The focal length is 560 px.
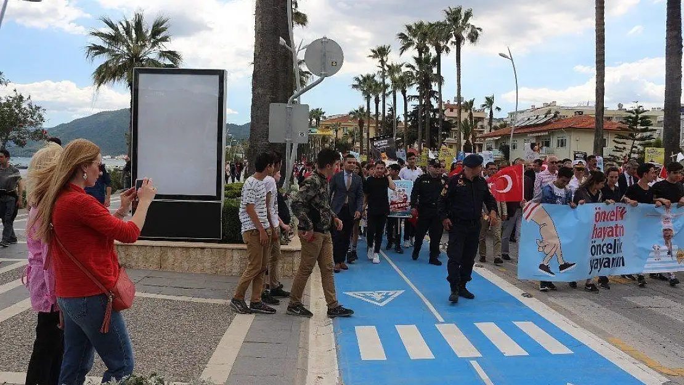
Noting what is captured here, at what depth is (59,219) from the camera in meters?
2.79

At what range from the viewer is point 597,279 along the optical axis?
888 centimetres

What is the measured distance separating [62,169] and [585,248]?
727 centimetres

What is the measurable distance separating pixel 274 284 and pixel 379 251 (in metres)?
4.54

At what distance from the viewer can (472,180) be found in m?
7.45

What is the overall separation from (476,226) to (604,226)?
2297mm

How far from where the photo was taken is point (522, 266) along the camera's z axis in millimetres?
8016

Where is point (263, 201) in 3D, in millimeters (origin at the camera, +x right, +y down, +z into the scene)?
(-891, 98, 6352)

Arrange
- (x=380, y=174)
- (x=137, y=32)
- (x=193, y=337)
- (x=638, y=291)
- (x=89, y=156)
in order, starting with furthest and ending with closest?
1. (x=137, y=32)
2. (x=380, y=174)
3. (x=638, y=291)
4. (x=193, y=337)
5. (x=89, y=156)

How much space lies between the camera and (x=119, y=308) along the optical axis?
9.68 ft

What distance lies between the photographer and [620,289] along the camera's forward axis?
818 centimetres

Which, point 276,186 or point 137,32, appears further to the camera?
point 137,32

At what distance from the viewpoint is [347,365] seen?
5055 millimetres

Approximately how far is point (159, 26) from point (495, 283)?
922 inches

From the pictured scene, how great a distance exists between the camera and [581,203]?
8094mm

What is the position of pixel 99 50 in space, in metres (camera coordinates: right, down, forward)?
(-11.38, -6.65, 26.27)

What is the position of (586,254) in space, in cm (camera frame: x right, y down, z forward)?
(355, 90, 811)

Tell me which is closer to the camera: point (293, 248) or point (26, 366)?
point (26, 366)

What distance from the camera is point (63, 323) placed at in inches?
122

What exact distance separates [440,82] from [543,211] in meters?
41.5

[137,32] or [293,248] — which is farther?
[137,32]

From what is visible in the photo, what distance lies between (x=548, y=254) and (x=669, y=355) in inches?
110

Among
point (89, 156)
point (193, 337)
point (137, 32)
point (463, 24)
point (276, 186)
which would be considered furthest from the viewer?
point (463, 24)
